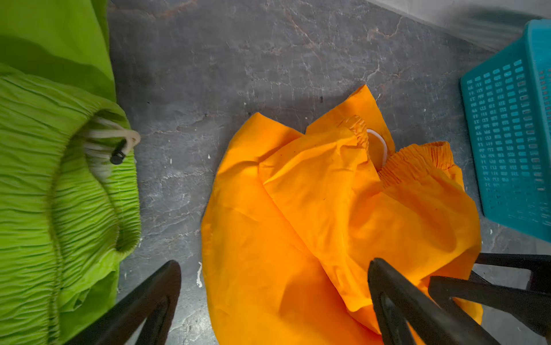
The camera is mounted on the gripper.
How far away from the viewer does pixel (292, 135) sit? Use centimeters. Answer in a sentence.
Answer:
The depth of pixel (292, 135) is 22.3 centimeters.
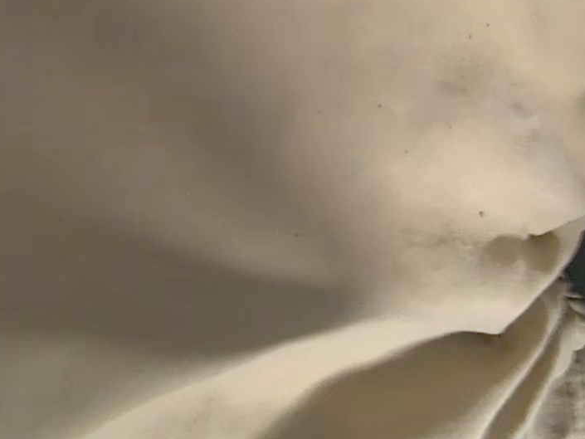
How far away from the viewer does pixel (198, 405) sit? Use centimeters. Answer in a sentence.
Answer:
The depth of pixel (198, 405) is 12.1 centimeters.
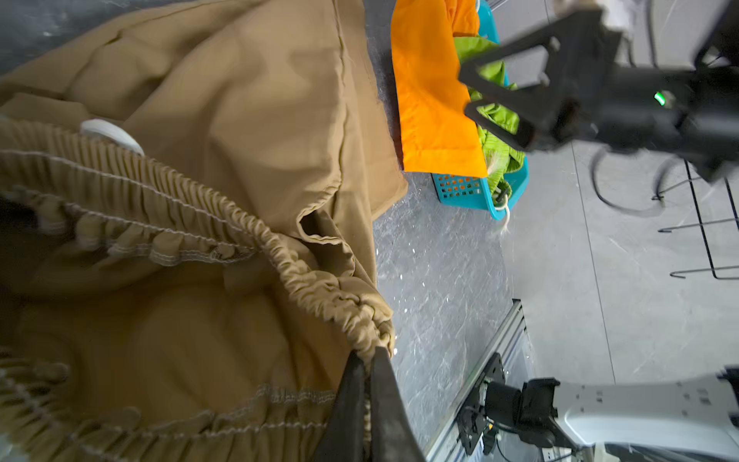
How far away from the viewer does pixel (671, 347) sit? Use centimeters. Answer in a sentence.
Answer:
The depth of pixel (671, 347) is 56.7 centimeters.
